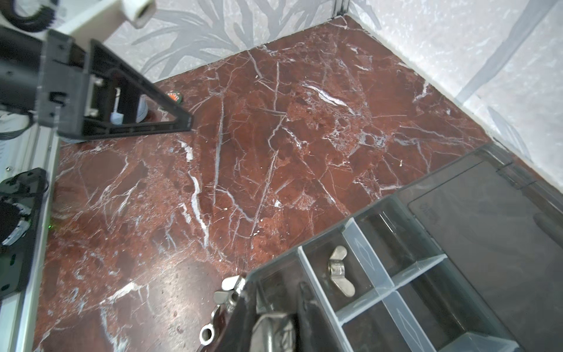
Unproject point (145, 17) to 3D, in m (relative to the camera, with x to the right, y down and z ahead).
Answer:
(-0.129, -0.150, 0.198)

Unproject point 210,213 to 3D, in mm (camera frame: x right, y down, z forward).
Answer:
(-97, 51, 302)

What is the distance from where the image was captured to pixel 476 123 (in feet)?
1.133

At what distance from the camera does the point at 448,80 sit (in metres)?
0.386

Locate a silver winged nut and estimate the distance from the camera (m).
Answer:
(271, 330), 0.064 m

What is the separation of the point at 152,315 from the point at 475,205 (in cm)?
44.6

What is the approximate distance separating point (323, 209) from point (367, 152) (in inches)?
4.75

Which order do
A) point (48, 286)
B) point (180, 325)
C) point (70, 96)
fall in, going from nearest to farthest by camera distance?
point (70, 96) < point (180, 325) < point (48, 286)

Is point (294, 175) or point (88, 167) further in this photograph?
point (88, 167)

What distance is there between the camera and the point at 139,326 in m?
0.243

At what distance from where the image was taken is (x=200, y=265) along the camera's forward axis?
269 millimetres

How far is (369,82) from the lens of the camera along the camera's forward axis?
398 millimetres

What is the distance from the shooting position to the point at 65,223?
31.4 cm

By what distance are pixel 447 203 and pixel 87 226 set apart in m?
0.529

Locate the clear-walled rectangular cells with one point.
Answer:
[377, 267]

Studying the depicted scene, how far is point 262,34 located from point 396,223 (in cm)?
54.9

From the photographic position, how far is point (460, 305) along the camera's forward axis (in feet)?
0.712

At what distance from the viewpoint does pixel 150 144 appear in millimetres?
372

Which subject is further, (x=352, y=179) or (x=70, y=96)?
(x=352, y=179)
